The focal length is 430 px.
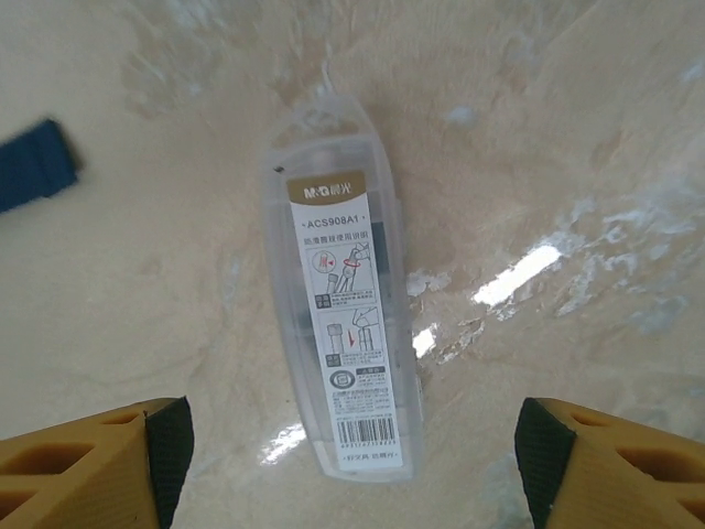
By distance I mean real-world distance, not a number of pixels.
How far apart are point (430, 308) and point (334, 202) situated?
0.184 ft

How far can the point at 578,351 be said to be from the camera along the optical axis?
6.39 inches

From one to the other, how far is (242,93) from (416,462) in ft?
0.494

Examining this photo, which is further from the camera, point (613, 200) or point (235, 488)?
point (235, 488)

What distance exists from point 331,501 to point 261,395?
0.200 ft

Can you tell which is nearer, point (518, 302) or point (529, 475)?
point (529, 475)

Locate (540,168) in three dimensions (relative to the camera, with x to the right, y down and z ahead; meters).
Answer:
(0.062, -0.032, 0.144)

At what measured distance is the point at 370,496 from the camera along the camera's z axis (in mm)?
189

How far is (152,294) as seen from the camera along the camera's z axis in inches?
6.56

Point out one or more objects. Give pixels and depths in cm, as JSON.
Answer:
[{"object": "white printed label", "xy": [344, 332], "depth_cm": 14.8}]

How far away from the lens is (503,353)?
0.540 feet

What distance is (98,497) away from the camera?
0.063 metres

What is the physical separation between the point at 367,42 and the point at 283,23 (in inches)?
1.07

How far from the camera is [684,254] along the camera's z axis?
0.489 feet

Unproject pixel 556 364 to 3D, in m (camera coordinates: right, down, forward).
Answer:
(0.078, 0.039, 0.164)

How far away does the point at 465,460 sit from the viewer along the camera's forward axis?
0.180 metres

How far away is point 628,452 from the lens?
70mm

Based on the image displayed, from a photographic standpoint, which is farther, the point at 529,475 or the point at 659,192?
the point at 659,192
